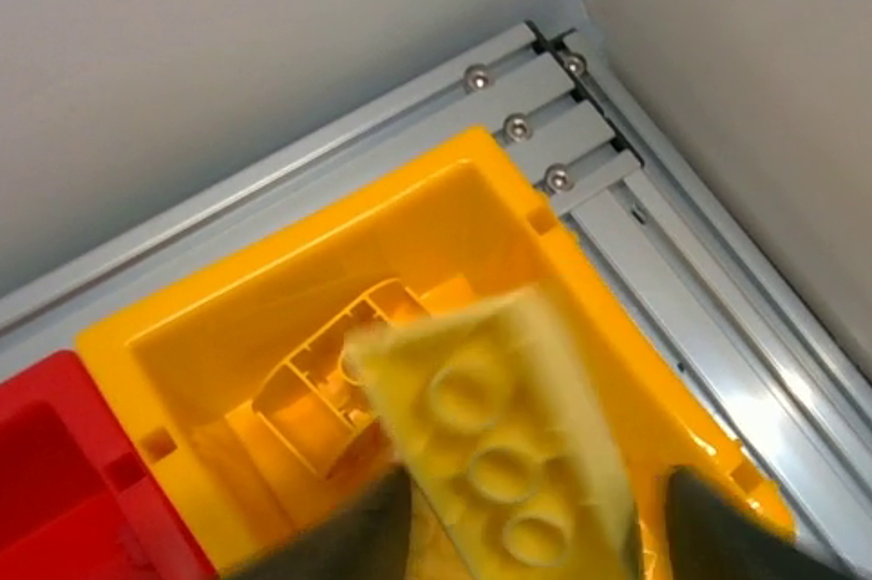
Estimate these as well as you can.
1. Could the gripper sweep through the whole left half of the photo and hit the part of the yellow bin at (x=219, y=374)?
yes
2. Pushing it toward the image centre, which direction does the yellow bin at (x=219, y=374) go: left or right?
right
